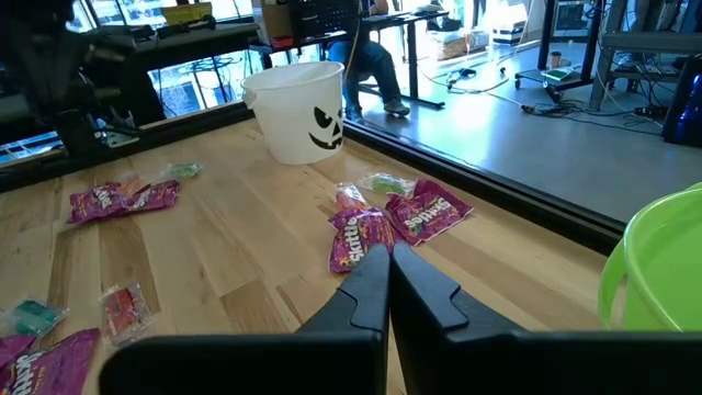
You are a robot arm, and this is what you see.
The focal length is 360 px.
Assuming grippers parked at each side edge of the image and the closer one picks things up, will the right gripper pick up the lime green bucket at (658, 263)?
1. no
2. yes
2
Which way should a virtual pan shift the view, right or left, so that the lime green bucket at (658, 263) drifts toward the edge?
1. right
2. left
2
